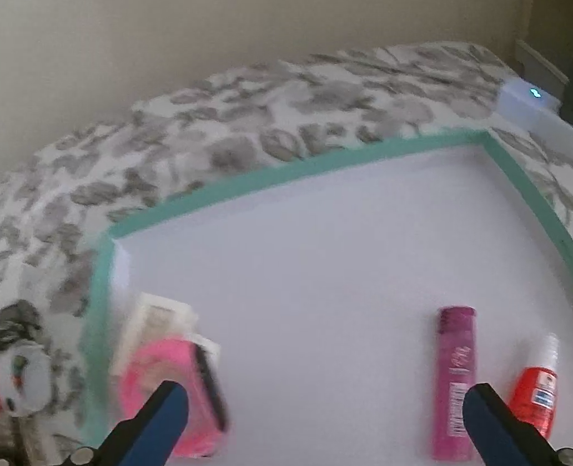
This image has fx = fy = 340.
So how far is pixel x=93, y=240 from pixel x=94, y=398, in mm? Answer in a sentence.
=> I'd say 159 mm.
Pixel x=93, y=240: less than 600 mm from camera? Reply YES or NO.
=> YES.
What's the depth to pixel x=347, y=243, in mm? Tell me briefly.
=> Depth: 212 mm.
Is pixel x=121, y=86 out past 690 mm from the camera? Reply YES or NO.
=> NO.
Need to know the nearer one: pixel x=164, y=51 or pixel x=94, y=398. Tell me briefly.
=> Pixel x=94, y=398, I think.
